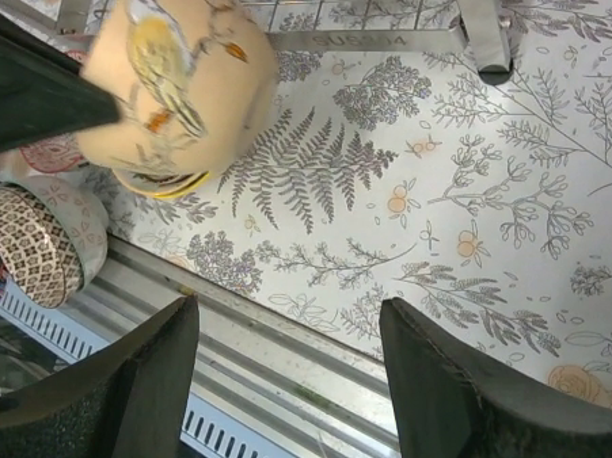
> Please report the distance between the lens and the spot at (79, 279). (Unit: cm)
44.7cm.
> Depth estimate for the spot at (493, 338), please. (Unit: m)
0.346m.
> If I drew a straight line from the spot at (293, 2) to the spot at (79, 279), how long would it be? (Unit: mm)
299mm.
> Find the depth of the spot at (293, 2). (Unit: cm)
44.4cm.
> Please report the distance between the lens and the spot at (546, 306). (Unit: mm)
335mm.
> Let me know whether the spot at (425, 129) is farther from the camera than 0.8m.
Nope.
